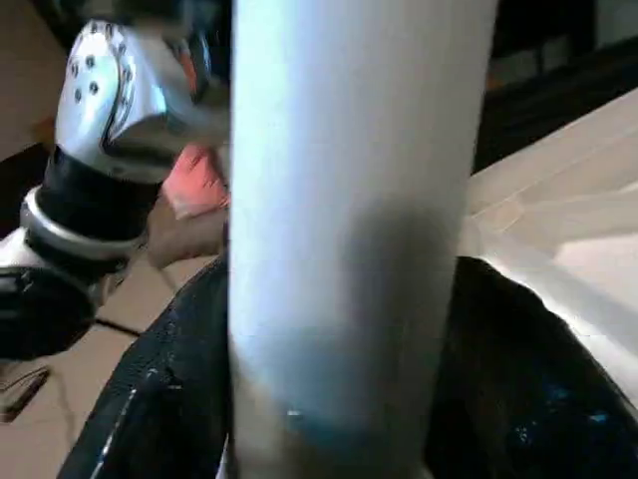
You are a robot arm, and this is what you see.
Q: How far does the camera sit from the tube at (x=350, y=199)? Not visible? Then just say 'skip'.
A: 60 mm
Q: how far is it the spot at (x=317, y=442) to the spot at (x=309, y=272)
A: 35 mm
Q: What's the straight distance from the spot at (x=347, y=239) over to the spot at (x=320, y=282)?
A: 9 mm
